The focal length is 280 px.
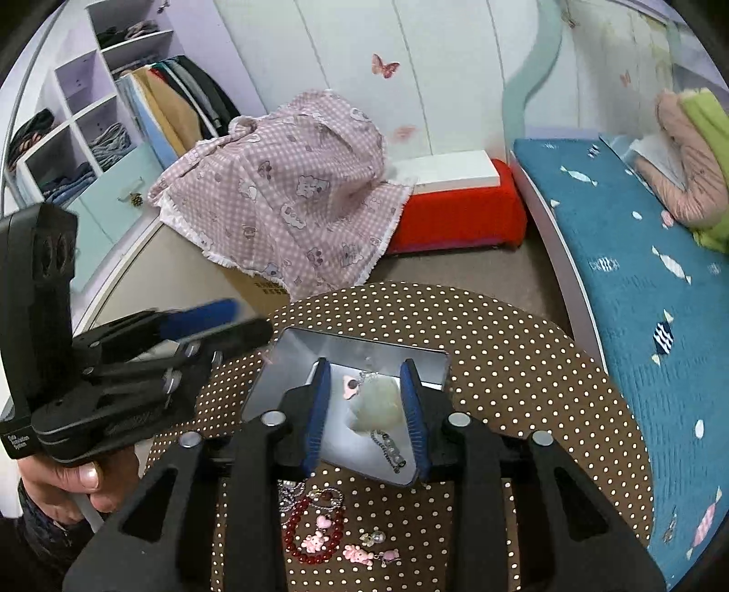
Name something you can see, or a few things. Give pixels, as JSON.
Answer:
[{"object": "dark red bead bracelet", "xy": [310, 528]}, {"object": "pale green carved jade pendant", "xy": [381, 405]}]

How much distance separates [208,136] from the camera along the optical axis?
3.065 feet

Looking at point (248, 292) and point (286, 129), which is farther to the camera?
point (248, 292)

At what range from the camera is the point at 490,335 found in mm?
248

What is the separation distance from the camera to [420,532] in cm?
15.5

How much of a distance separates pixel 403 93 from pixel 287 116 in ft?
1.86

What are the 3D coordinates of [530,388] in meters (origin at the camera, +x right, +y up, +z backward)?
(0.142, -0.078, -0.201)

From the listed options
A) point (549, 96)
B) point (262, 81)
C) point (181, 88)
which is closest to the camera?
point (181, 88)

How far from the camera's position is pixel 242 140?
2.523 ft

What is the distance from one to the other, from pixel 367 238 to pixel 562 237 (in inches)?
28.27

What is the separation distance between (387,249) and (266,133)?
771 mm

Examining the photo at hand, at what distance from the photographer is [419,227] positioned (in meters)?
1.17

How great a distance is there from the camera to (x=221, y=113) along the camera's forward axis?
37.77 inches

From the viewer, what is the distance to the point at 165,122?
72.2 cm

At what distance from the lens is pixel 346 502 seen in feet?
0.61

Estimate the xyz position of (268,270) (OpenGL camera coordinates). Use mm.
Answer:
(-324, 91, -914)

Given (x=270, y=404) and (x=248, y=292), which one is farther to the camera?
(x=248, y=292)

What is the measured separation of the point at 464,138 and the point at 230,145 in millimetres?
1026
